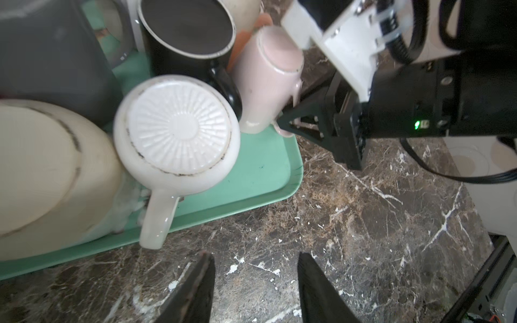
- Could you work out how far sideways the hand has to go to line up with the black mug at [187, 24]?
- Left 0.055 m
- Could you work out how far sideways the hand has to go to line up with the green tray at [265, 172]?
- Right 0.016 m
- Could you work out how far sideways the hand has to go to line up with the pink mug at [268, 84]?
- Right 0.015 m
- Could you work out how far sideways the hand has to go to line up with the white mug at [179, 125]?
- Left 0.056 m
